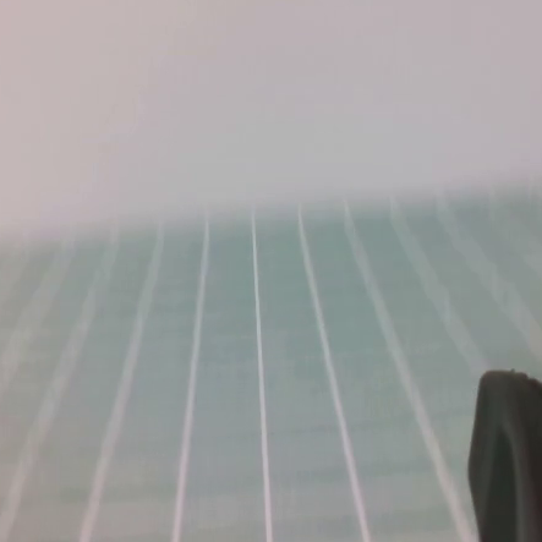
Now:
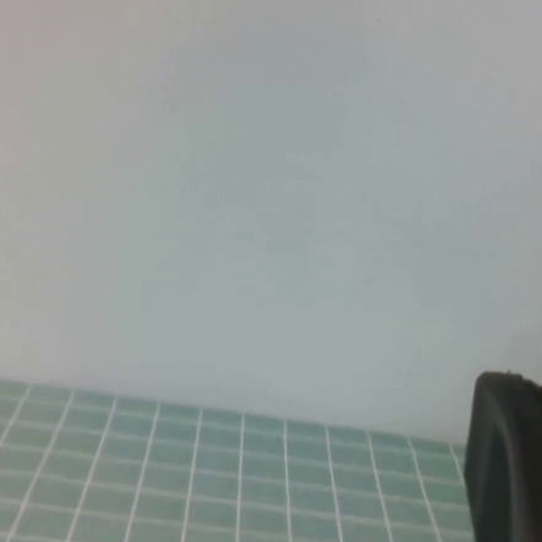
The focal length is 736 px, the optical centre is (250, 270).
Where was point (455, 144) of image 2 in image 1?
out of view
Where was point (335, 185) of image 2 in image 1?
out of view
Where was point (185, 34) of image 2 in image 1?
out of view
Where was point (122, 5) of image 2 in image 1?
out of view
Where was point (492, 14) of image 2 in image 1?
out of view
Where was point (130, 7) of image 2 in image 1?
out of view
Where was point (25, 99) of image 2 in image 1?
out of view
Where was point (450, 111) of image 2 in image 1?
out of view
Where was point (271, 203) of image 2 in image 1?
out of view
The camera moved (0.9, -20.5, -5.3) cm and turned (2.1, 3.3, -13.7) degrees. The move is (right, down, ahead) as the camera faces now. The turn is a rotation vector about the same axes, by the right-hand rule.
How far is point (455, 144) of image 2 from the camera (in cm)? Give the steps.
In image 1: out of view, so can't triangulate
Depth by eye ≈ 63.9 cm
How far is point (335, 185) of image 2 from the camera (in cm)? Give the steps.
In image 1: out of view, so can't triangulate
Depth by eye ≈ 65.8 cm
